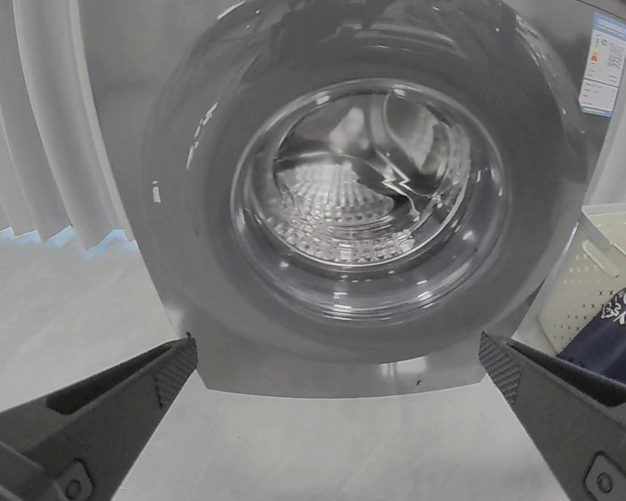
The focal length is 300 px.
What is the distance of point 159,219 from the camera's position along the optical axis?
31.7 centimetres

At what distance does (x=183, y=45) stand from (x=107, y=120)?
12.2 centimetres

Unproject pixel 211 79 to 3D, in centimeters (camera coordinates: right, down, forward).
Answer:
(-9.5, -15.2, 23.9)

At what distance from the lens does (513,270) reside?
13.04 inches

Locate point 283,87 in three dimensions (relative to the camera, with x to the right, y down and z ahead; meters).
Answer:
(-0.028, -0.145, 0.245)

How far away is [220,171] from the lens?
0.985 ft

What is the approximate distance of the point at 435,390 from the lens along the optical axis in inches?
24.62

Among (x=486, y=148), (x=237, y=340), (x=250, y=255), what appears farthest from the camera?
(x=237, y=340)

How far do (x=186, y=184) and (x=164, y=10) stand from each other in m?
0.171

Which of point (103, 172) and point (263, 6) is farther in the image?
point (103, 172)

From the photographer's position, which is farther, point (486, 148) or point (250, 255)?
point (250, 255)

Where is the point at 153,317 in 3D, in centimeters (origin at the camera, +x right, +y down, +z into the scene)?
(-43.9, 19.6, 79.3)

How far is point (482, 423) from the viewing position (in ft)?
1.818

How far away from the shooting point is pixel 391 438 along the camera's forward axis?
1.831 feet

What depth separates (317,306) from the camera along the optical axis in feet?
1.400

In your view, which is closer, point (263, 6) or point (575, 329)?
point (263, 6)

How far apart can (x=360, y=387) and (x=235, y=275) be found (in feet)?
1.201

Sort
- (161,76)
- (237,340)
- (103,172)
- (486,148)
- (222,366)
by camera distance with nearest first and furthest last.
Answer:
(161,76)
(486,148)
(237,340)
(222,366)
(103,172)

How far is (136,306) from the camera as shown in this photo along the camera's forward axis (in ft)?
2.691

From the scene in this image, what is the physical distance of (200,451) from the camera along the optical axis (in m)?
0.539

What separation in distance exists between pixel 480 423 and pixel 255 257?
58.2 centimetres

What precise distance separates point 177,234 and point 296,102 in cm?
20.0

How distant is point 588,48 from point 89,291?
48.85 inches
